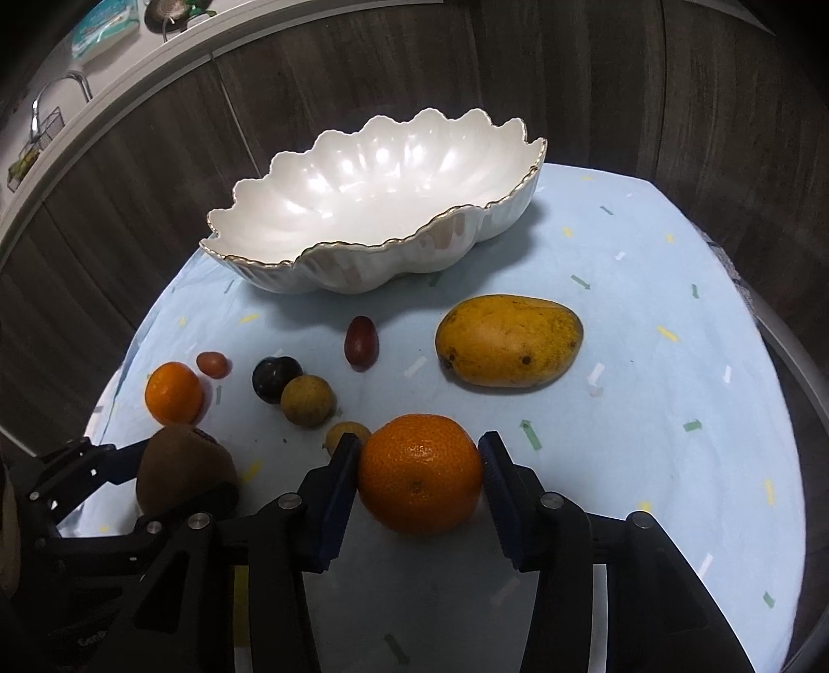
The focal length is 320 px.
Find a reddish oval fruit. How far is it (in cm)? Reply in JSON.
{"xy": [361, 337], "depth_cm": 17.4}
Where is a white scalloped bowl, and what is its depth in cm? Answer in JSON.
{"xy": [375, 204], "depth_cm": 28.4}
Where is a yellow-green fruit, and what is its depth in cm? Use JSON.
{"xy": [493, 339], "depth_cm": 13.5}
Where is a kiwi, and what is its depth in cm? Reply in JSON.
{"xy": [182, 464], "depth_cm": 10.7}
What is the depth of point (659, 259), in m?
0.185
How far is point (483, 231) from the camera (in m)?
0.172
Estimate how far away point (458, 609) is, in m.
0.097
